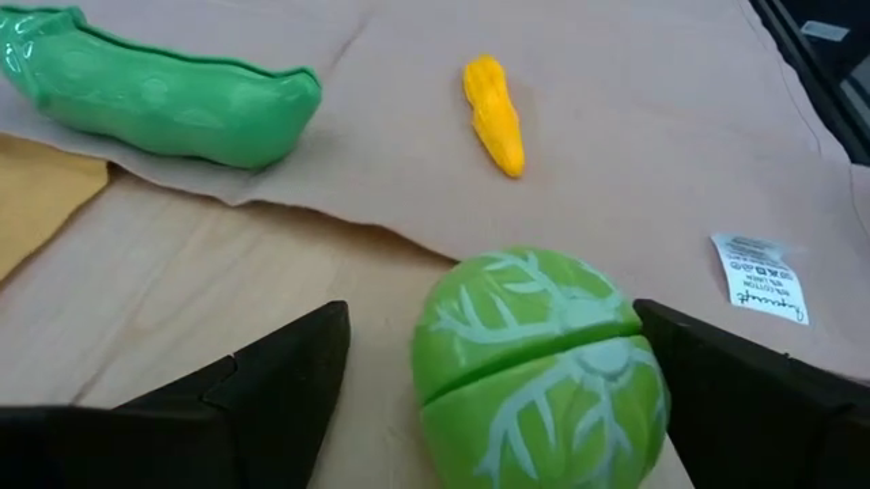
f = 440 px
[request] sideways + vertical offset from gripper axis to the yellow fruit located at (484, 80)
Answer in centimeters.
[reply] 0.7 cm right; 5.9 cm up
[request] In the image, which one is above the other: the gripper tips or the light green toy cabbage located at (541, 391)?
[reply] the gripper tips
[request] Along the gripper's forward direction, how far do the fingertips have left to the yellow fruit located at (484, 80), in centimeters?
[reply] around 8.8 cm
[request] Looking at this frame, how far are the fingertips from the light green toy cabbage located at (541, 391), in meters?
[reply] around 0.042 m
